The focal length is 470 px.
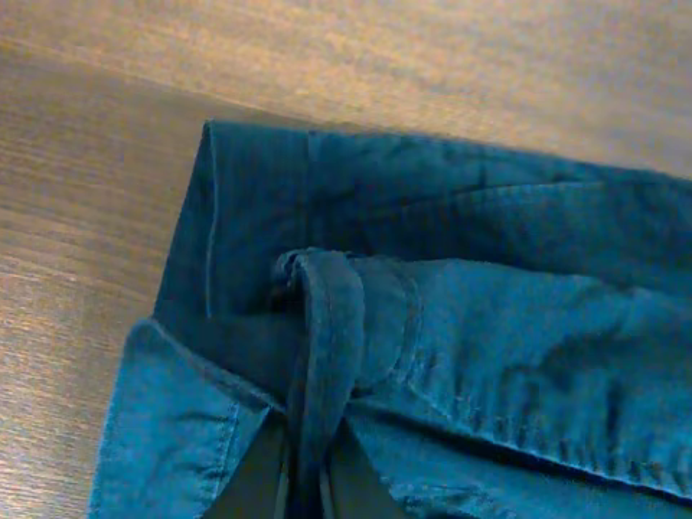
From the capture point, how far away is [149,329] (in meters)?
0.193

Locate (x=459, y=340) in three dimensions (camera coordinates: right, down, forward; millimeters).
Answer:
(49, 36, 210)

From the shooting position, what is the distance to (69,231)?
198 millimetres

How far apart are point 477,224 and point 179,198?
14.3 centimetres

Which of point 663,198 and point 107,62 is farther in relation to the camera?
point 663,198

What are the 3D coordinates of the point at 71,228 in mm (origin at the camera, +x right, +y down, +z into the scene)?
(-122, -14, 198)

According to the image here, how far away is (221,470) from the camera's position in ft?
0.604

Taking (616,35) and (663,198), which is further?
(616,35)

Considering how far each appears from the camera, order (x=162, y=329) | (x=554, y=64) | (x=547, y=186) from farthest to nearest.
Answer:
(x=554, y=64)
(x=547, y=186)
(x=162, y=329)

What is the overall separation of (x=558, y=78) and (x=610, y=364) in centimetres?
15.7

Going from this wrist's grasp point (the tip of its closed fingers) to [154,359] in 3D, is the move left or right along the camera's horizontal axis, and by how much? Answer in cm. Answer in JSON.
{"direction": "left", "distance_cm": 7.1}

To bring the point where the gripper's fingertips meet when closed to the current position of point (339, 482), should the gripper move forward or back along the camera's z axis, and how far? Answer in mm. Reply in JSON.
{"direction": "back", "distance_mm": 32}

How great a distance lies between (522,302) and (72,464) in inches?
8.05

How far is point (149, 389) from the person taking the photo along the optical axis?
18.6 cm

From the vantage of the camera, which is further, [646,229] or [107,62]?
[646,229]

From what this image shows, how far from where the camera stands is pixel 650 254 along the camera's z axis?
25.1 centimetres

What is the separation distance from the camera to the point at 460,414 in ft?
0.687

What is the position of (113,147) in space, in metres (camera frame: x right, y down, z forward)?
(-0.108, -0.052, 0.209)

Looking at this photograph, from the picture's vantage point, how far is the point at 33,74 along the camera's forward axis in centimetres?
20.9

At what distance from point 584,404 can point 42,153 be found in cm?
27.4

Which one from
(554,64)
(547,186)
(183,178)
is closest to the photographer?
(183,178)

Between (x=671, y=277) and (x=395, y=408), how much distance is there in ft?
0.530

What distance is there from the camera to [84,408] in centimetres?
18.4

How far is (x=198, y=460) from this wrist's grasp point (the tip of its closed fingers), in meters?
0.112

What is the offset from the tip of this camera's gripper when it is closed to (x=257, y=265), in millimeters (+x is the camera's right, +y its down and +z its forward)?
(-32, -31, 113)

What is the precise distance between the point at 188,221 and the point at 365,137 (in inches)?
3.76

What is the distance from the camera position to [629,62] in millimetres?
285
